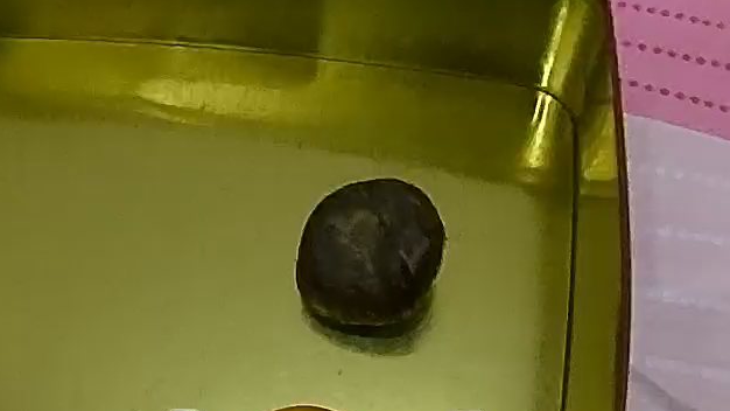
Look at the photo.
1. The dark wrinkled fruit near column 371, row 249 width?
3.3cm
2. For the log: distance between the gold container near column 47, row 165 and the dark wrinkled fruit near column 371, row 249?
10.9cm
